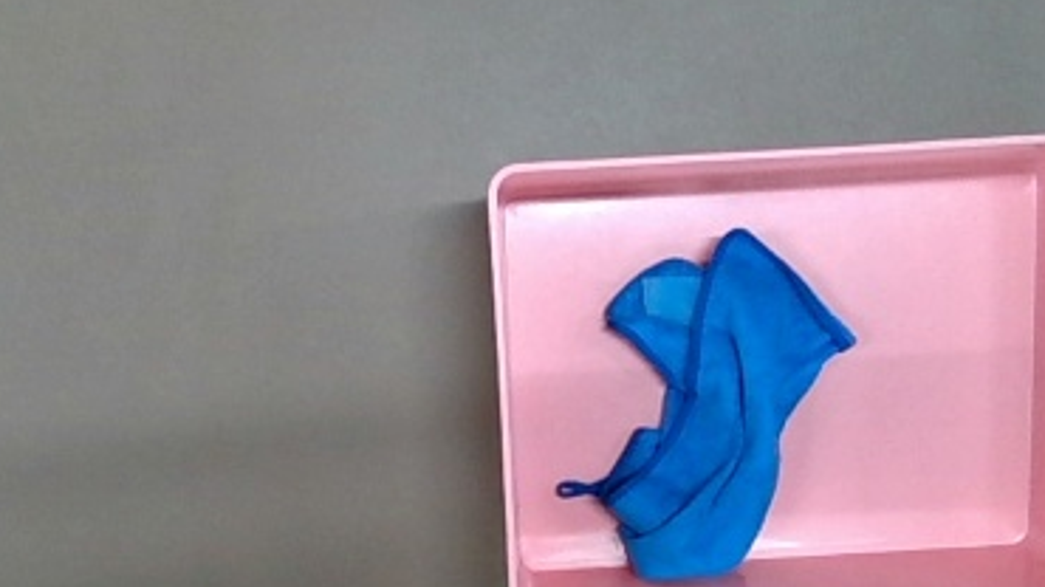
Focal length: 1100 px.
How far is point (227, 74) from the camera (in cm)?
60.0
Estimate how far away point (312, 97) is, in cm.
60.1
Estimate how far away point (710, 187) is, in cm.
59.6
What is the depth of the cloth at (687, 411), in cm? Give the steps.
Real size ~ 17.8 cm
Opposite edges: (622, 540), (768, 253)
Apparent size = sqrt((768 - 622)**2 + (540 - 253)**2) = 322 px
Depth = focal length * real size / apparent size = 1100 * 17.8 / 322 = 60.8 cm
